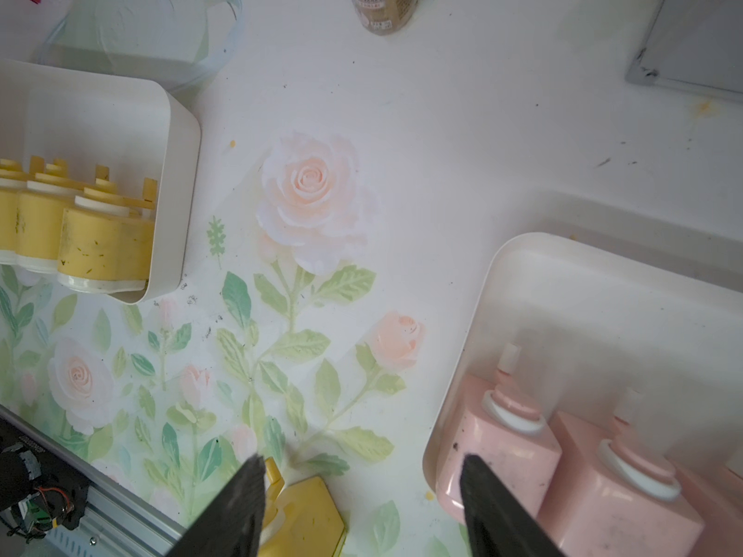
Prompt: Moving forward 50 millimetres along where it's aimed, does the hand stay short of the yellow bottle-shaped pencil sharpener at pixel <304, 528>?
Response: Yep.

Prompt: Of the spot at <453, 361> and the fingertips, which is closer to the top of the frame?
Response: The spot at <453, 361>.

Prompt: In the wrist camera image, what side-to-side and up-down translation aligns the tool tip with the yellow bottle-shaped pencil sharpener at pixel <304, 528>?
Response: 49 millimetres left, then 187 millimetres down.

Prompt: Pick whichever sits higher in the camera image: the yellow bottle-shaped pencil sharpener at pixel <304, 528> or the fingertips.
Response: The fingertips.

